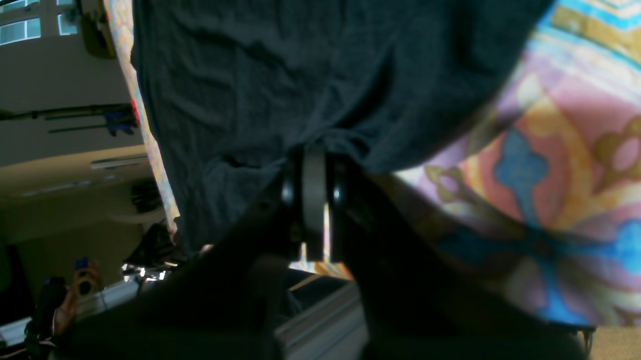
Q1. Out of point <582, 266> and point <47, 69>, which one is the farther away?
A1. The more distant is point <47, 69>.

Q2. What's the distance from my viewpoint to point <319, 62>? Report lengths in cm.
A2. Maybe 11.7 cm.

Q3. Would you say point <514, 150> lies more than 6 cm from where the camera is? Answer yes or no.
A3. Yes.

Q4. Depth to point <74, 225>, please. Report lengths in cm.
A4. It's 260.3 cm away.

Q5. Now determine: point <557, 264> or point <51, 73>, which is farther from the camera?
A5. My answer is point <51, 73>.

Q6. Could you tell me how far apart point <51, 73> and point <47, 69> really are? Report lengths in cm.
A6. About 3.4 cm, straight-line.

